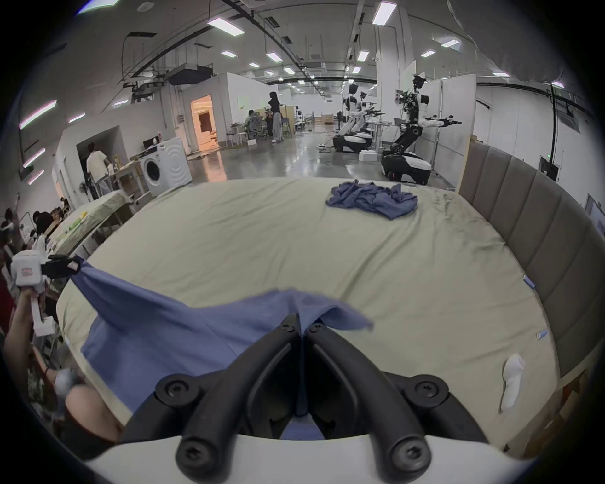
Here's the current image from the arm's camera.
| the spot at pixel (x=215, y=184) depth (from camera) | 38 inches. |
| distance the spot at pixel (x=405, y=331) to the spot at pixel (x=362, y=191) | 21 inches. |
| depth diff the spot at pixel (x=301, y=84) - the spot at pixel (x=347, y=163) | 92 inches. |
